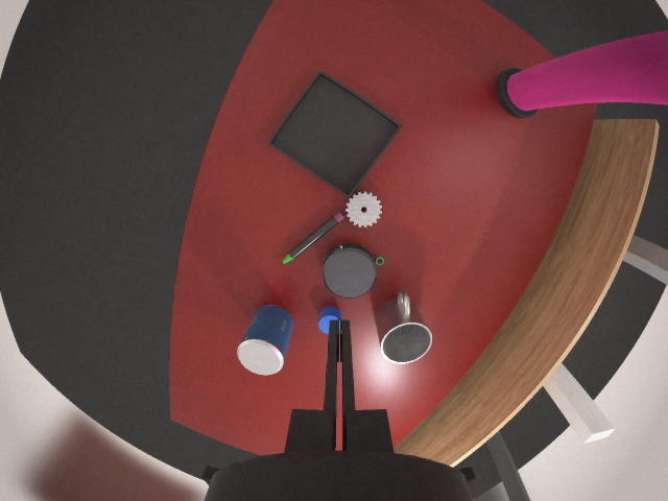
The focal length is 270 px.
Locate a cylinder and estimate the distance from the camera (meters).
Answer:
(327, 315), 0.435 meters

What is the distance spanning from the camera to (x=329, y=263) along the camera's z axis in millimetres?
399

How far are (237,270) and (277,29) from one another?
411 millimetres

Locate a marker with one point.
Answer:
[314,236]

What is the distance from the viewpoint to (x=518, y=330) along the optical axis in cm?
49.8

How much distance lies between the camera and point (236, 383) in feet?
1.763

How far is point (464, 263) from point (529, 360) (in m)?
0.279

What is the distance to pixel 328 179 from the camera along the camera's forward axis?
0.390 metres

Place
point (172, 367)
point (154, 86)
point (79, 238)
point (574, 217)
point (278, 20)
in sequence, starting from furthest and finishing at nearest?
point (79, 238) → point (154, 86) → point (172, 367) → point (574, 217) → point (278, 20)

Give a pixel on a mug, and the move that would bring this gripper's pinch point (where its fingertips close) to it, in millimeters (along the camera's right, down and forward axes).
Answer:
(406, 336), offset (130, 107, 302)

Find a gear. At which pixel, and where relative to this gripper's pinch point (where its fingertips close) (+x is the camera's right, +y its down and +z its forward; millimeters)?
(366, 214), offset (46, -106, 234)

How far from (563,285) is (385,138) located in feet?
1.548

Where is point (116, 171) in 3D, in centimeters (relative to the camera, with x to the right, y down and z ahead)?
(-141.3, -51.2, 128.0)

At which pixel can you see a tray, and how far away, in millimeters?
(334, 134), 368 millimeters

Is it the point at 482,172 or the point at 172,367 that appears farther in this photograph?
the point at 172,367

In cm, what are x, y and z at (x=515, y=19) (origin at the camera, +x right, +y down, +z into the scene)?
(111.5, -142.4, 92.6)

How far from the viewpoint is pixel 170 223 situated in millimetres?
1392

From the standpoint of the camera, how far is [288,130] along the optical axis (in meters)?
0.367

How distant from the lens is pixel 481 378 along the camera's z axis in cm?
54.2

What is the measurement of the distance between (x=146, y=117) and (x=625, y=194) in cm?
202.5

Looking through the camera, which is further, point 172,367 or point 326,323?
point 172,367

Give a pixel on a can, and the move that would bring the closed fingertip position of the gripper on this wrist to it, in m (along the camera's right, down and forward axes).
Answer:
(349, 270), offset (0.019, -0.021, 0.239)

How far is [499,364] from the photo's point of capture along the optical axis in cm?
50.7
